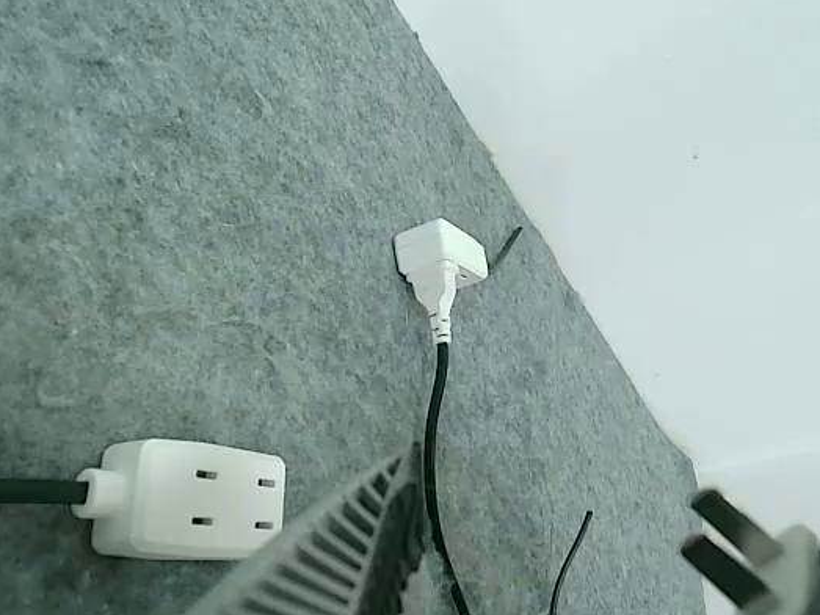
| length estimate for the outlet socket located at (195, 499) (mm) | 52 |
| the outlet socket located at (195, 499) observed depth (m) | 0.181 |
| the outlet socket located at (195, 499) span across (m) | 0.029 |
